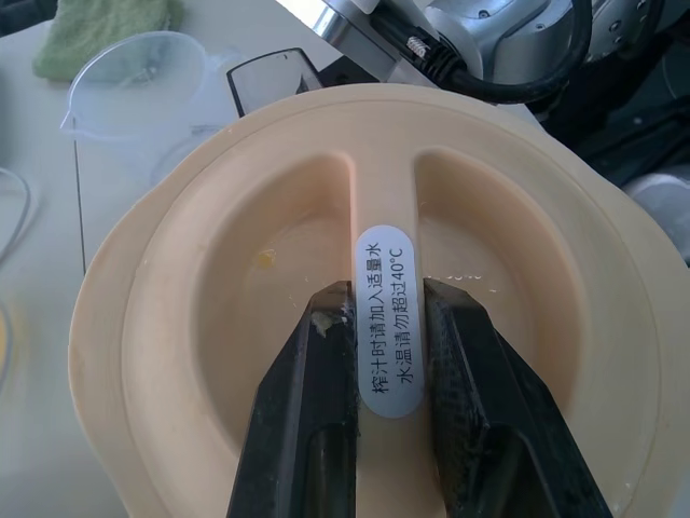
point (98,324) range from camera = 0.098 m
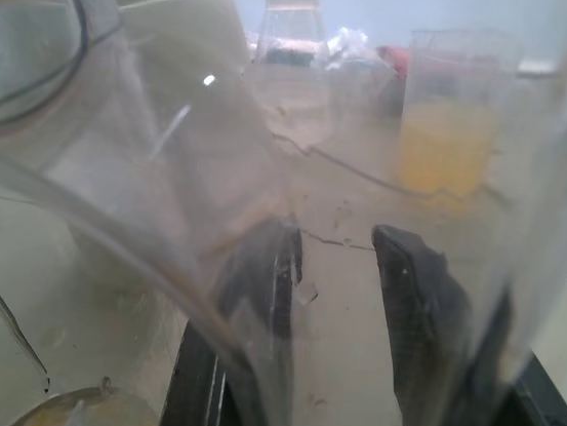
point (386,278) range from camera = 0.081 m
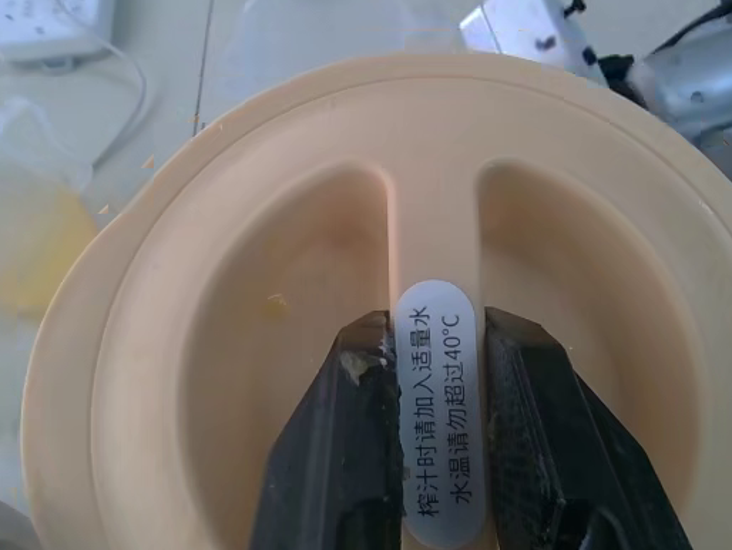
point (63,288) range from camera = 0.106 m
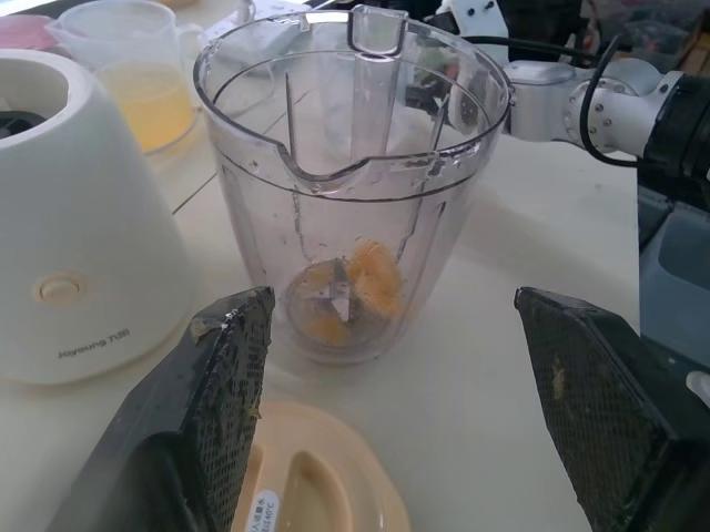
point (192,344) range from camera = 0.070 m
